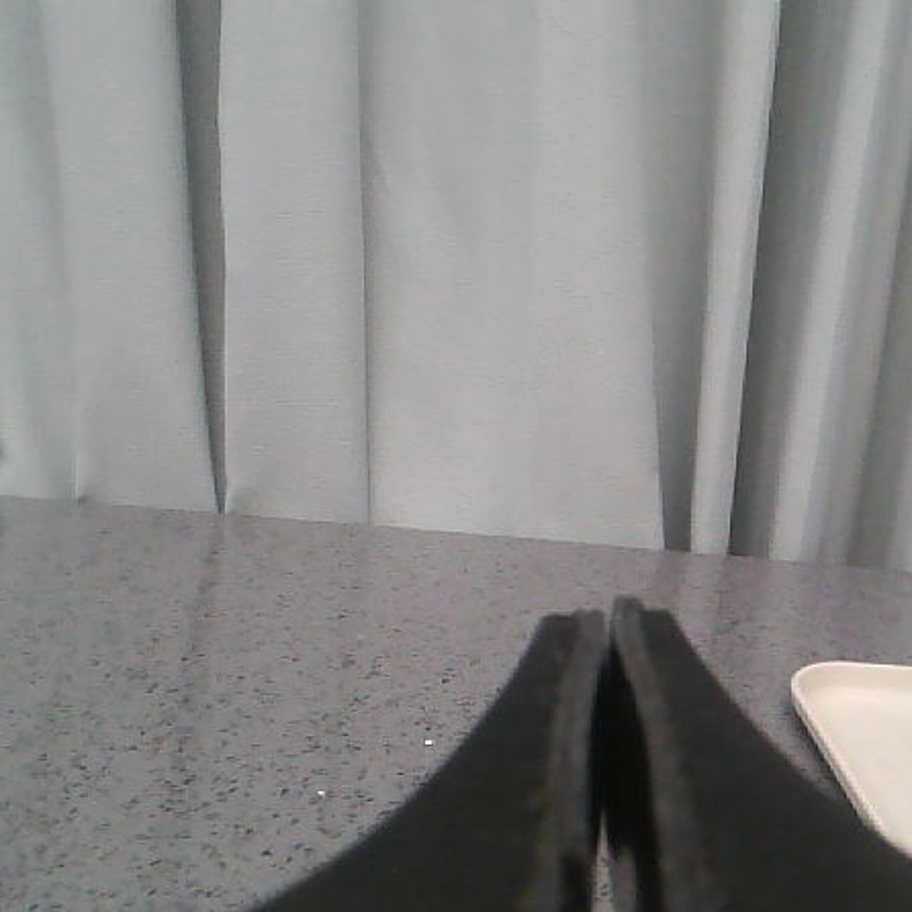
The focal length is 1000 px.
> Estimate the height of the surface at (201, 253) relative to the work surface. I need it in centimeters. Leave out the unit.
16.0
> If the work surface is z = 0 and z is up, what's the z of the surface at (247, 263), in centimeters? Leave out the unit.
15.7
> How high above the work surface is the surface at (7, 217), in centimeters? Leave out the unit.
17.0
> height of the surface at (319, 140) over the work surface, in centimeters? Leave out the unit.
23.0
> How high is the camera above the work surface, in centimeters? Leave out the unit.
17.9
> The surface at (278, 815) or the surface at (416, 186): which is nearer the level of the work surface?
surface at (278, 815)
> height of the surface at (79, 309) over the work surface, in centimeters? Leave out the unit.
12.2
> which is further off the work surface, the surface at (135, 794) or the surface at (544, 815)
surface at (544, 815)
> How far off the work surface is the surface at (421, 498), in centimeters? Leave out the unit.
1.9
